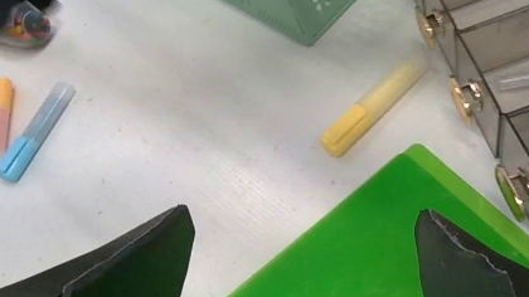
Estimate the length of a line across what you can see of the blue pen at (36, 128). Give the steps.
True size ≈ 11.9 cm
Edge pixels: (3, 179), (67, 83)
Apparent size = √((67 − 3)² + (179 − 83)²) = 115 px
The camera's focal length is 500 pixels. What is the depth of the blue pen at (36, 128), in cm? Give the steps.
Depth = focal length × true size ÷ apparent size = 500 × 11.9 ÷ 115 = 51.7 cm
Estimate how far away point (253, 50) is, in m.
0.494
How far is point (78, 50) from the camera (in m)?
0.569
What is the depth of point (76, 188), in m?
0.469
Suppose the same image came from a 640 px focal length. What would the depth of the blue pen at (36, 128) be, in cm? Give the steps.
Depth = focal length × true size ÷ apparent size = 640 × 11.9 ÷ 115 = 66.2 cm
